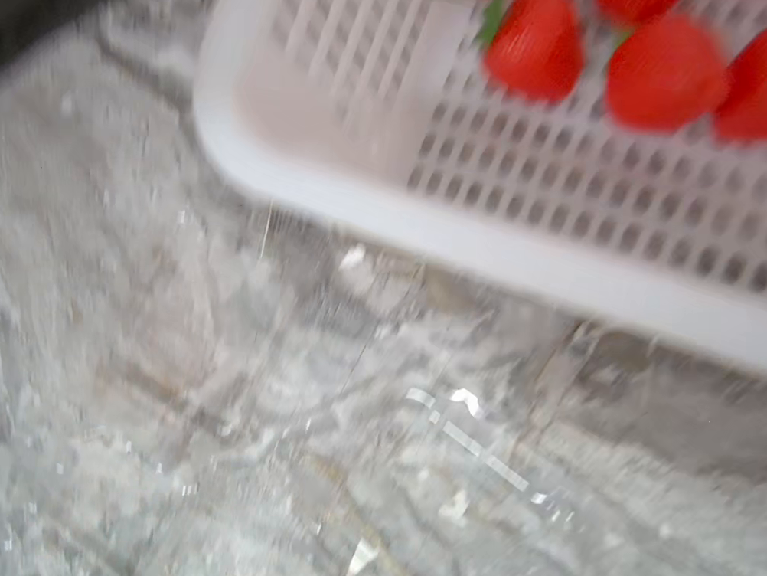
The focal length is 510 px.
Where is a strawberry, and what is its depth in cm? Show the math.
Position in the image: (666, 68)
Endpoints: (637, 29), (687, 123)
Apparent size = sqrt((687 - 637)^2 + (123 - 29)^2) = 106 px
Actual size: about 3.7 cm
Depth = focal length * actual size / apparent size = 510 * 3.7 / 106 = 17.8 cm
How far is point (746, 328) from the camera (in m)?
0.11
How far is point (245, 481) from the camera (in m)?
0.26
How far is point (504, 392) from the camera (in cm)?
22.6
